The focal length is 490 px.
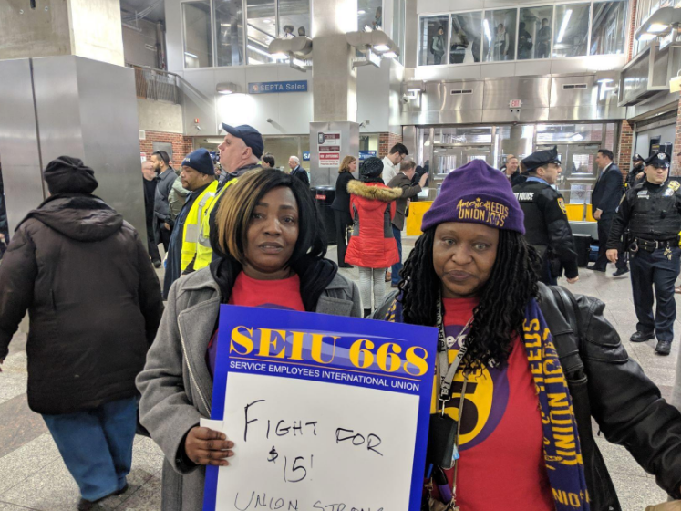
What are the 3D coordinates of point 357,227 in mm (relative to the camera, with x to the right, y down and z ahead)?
(208, -335, 5864)

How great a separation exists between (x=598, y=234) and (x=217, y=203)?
868 centimetres

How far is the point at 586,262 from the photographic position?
29.0 feet

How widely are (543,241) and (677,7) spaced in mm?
6738

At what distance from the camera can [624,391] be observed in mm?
1255

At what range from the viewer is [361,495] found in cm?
112

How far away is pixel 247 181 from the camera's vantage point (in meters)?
1.51

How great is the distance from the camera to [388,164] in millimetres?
8994

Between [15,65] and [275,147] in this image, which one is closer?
[15,65]

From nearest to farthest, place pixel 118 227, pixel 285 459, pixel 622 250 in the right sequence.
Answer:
pixel 285 459 → pixel 118 227 → pixel 622 250

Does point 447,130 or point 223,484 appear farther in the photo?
point 447,130

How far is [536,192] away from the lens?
453 centimetres

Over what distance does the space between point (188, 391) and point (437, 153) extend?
51.9ft

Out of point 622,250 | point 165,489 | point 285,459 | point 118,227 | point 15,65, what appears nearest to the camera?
point 285,459

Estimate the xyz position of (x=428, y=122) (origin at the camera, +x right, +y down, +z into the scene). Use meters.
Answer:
(2.85, -4.28, 15.73)

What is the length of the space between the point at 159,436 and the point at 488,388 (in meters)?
0.88

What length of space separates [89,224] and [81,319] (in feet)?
1.58

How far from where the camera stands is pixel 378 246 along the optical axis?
225 inches

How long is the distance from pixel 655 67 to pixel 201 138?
14.2 meters

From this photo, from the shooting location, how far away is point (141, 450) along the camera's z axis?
127 inches

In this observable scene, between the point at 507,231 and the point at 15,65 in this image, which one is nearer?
the point at 507,231

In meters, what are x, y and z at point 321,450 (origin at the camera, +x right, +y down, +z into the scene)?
(-0.04, 0.45, 1.14)

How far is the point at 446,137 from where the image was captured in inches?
633
